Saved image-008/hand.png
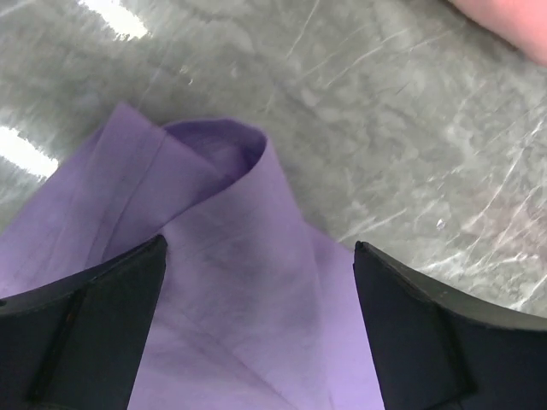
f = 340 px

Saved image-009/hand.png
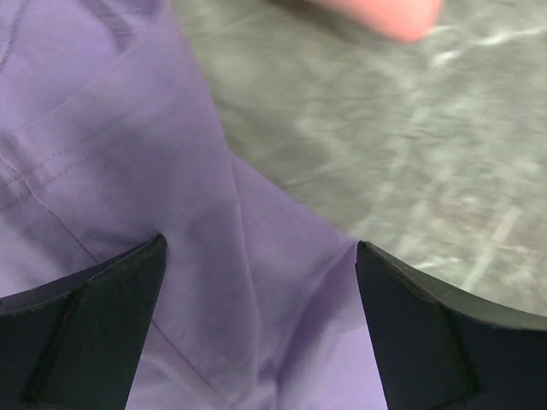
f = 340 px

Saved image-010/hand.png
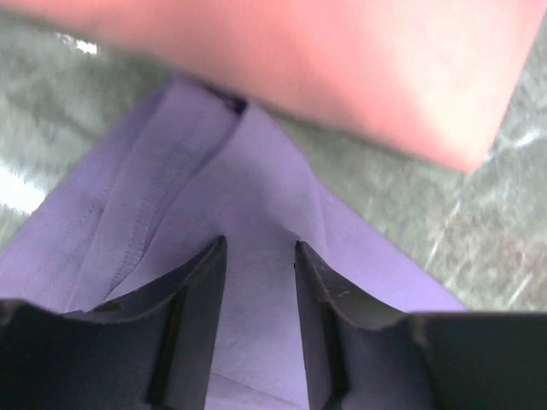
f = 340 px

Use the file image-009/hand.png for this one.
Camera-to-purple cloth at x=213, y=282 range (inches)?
It's 6.4 in away.

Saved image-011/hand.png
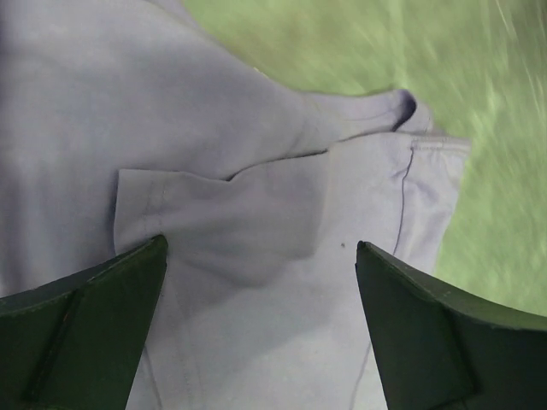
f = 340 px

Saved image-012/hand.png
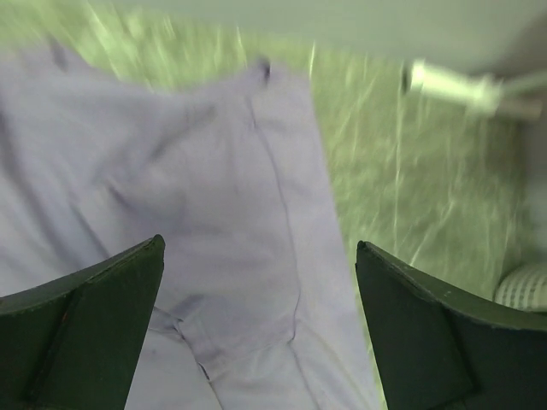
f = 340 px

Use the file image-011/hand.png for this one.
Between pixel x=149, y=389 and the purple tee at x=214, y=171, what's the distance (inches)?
That's roughly 4.3 in.

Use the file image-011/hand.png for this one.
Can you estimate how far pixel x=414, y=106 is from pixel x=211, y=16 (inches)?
Straight line: 5.8 in.

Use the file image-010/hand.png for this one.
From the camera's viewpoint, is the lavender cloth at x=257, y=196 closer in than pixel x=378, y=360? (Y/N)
N.

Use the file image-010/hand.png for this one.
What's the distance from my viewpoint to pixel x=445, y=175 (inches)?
7.8 in, roughly.

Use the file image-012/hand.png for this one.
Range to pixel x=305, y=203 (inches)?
Depth: 13.3 in.

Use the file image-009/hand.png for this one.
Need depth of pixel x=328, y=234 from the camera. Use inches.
Its depth is about 7.3 in.

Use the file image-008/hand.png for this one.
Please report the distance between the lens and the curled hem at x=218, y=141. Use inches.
Close to 5.9 in.

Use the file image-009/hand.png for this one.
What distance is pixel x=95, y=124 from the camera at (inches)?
Close to 5.1 in.

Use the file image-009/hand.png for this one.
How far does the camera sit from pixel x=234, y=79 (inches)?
Depth: 5.7 in.

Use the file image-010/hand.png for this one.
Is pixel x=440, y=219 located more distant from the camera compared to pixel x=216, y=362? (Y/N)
Y.

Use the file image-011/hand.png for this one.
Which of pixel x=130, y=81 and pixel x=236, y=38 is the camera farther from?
Pixel x=236, y=38 is further away.

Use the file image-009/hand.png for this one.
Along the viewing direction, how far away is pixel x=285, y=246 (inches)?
That's 6.9 in.

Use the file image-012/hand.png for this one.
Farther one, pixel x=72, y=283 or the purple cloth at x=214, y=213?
The purple cloth at x=214, y=213 is farther.

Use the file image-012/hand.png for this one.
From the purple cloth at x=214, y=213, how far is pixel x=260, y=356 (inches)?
Roughly 5.2 in in a straight line.

